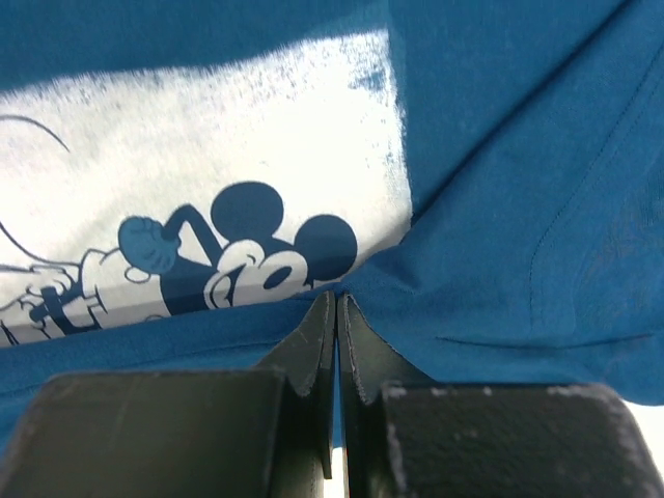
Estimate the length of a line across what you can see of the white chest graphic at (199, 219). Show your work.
True size ~ 9.0 cm
Endpoints: (175, 68), (213, 308)
Size in the image = sqrt((213 - 175)**2 + (308 - 68)**2) = 243 px
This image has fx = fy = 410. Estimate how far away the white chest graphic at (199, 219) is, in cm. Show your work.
Depth = focal length * true size / size in the image = 410 * 9.0 / 243 = 15.2 cm
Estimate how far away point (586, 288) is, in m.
0.204
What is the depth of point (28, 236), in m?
0.142
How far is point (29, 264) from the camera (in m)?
0.146
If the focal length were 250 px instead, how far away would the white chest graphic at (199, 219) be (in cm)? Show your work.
Depth = focal length * true size / size in the image = 250 * 9.0 / 243 = 9.3 cm
